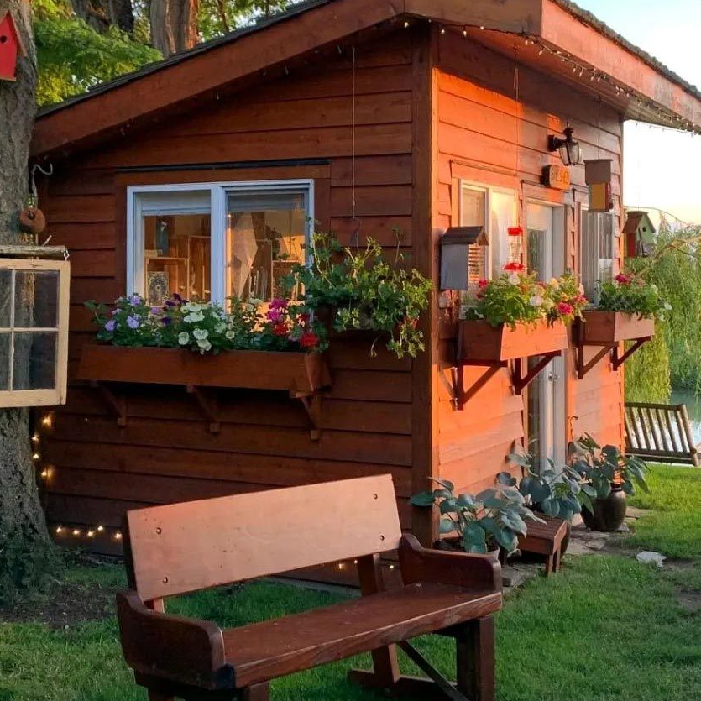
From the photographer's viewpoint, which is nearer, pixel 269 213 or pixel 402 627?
pixel 402 627

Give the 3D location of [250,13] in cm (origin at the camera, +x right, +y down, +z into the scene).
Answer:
(-140, -470, 1517)

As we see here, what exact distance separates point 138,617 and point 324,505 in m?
0.96

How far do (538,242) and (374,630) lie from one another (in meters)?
4.45

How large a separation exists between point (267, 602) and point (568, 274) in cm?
299

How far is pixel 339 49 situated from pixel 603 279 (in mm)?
3477

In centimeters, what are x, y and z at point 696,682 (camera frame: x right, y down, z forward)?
(137, 131, 451)

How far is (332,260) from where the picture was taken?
591 centimetres

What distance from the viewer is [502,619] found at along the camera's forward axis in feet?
17.5

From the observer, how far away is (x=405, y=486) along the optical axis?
230 inches

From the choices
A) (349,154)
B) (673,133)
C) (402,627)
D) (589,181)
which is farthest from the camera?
(673,133)

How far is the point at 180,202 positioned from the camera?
649cm

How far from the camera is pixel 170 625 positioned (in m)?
3.38

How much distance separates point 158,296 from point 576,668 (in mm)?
3254

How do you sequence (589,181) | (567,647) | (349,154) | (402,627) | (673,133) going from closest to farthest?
(402,627), (567,647), (349,154), (589,181), (673,133)

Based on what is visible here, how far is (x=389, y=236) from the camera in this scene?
583 centimetres

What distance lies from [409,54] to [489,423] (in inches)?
88.0

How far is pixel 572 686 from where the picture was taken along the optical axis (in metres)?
4.43

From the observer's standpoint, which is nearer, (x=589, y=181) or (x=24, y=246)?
(x=24, y=246)

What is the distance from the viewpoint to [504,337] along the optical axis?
5.81 meters

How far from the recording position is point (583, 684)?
4457mm

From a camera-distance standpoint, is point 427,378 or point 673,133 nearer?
point 427,378

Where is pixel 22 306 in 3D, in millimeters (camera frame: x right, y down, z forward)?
(-1796, -239, 5997)
